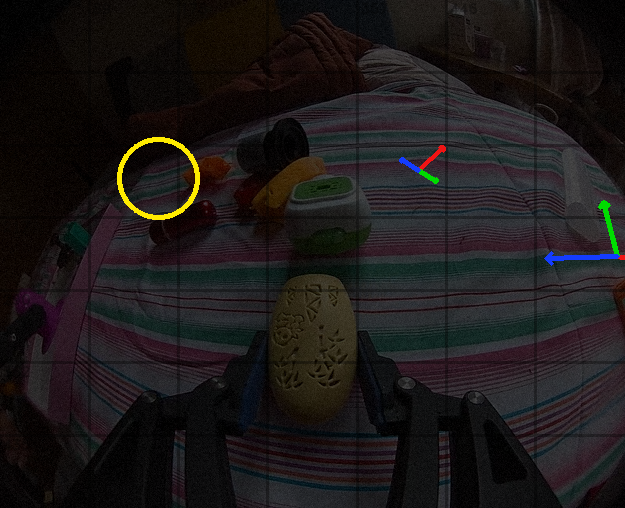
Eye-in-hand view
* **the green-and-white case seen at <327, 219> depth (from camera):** 123 millimetres
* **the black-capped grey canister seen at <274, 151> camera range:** 187 millimetres
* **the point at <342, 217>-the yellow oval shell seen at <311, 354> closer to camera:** The yellow oval shell seen at <311, 354>
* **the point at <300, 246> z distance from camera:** 137 millimetres
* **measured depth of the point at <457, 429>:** 60 millimetres
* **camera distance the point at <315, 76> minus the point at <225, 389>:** 215 millimetres
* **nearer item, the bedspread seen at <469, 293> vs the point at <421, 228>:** The bedspread seen at <469, 293>
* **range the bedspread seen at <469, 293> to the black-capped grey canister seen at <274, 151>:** 186 millimetres
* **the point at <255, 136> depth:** 198 millimetres
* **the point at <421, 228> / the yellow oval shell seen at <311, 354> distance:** 120 millimetres
